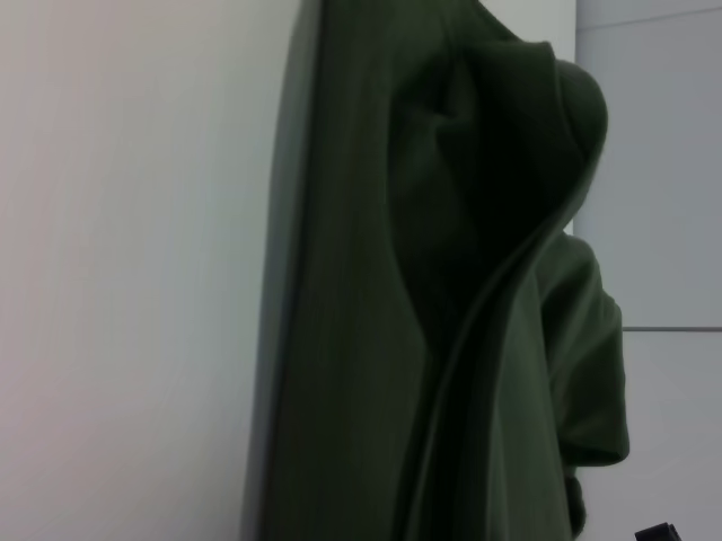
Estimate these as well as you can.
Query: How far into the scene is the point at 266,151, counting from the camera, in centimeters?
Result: 17.4 centimeters.
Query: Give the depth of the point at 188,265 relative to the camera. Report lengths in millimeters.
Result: 145 millimeters.
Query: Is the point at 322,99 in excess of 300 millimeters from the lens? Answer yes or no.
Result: No.
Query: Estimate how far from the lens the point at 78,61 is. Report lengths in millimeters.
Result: 120 millimeters.
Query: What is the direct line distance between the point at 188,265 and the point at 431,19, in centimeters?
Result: 11.0 centimeters.
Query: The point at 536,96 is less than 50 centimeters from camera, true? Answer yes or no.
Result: Yes.
